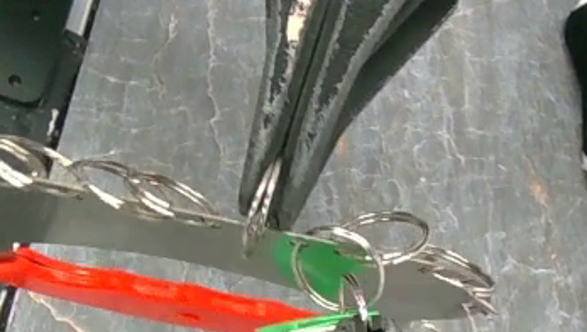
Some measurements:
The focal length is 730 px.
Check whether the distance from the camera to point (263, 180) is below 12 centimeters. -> No.
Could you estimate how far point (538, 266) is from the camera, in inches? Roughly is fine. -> ~21 inches.
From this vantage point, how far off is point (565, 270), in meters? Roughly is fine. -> ~0.53 meters.
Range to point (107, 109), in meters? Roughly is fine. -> ~0.44 meters.
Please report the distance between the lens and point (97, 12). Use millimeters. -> ~449 millimeters.
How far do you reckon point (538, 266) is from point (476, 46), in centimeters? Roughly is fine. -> ~17 centimeters.
